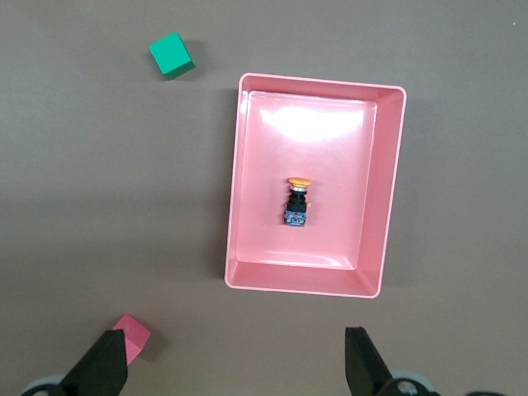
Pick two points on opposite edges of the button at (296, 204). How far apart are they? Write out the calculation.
Real size ≈ 8.1 cm
Edges: (294, 226), (299, 178)
Apparent size = √((299 − 294)² + (226 − 178)²) = 48 px
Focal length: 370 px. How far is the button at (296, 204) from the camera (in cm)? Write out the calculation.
Depth = focal length × real size ÷ apparent size = 370 × 8.1 ÷ 48 = 62.4 cm
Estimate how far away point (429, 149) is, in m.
0.640
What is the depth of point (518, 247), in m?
0.666
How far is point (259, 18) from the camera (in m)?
0.608
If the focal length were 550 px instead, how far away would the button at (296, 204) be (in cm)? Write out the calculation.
Depth = focal length × real size ÷ apparent size = 550 × 8.1 ÷ 48 = 92.8 cm
